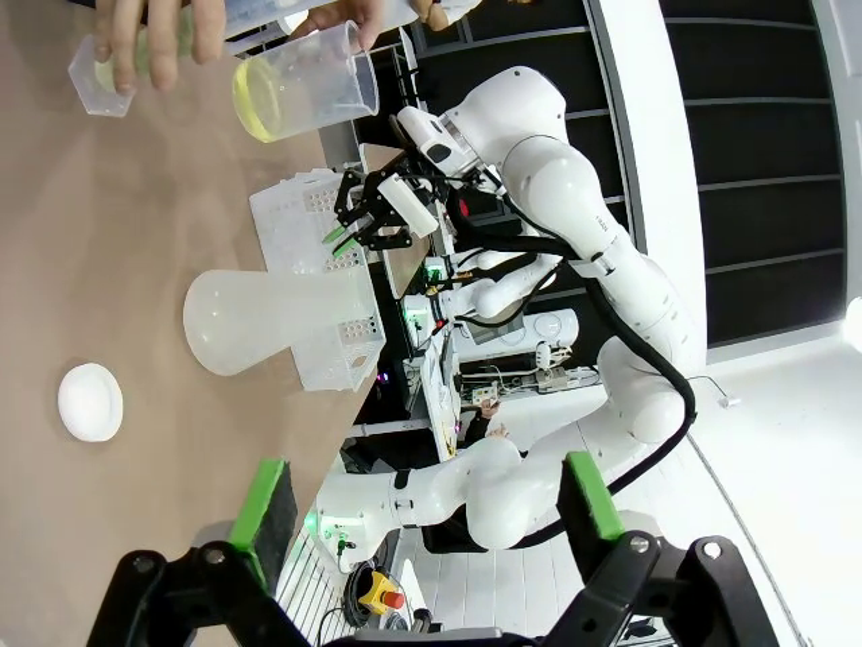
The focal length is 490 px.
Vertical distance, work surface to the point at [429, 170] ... 23cm
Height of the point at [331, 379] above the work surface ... 5cm
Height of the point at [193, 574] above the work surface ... 21cm
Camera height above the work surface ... 28cm
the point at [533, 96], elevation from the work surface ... 36cm
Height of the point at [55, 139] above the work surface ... 0cm
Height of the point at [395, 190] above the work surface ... 19cm
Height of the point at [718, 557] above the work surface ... 32cm
